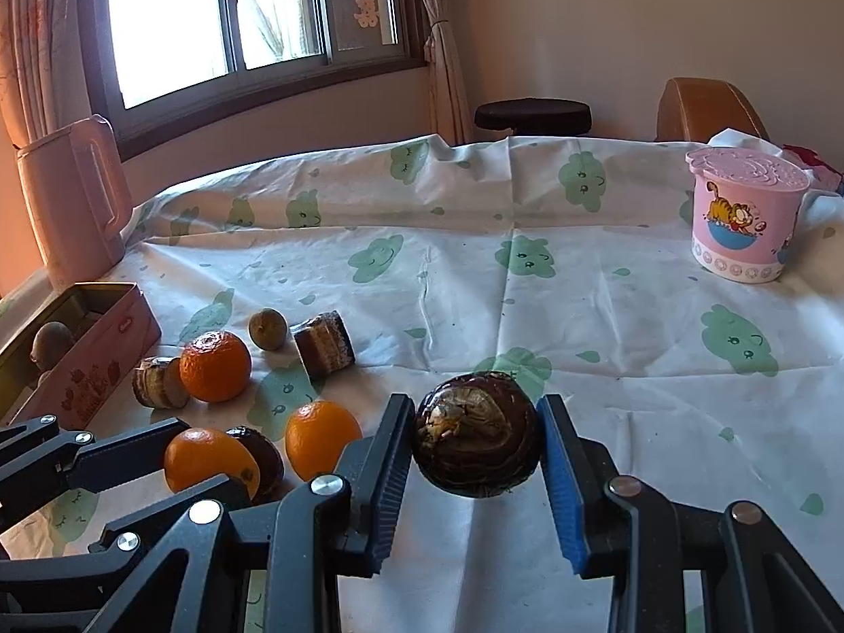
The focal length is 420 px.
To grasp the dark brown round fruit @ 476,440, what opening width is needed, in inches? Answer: 1.4 in
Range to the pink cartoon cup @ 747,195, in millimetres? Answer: 236 mm
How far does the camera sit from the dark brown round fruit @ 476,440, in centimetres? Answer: 10.0 cm
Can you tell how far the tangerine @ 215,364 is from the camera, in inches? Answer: 7.9 in
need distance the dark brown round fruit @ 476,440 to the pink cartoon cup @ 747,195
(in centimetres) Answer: 25.5 cm
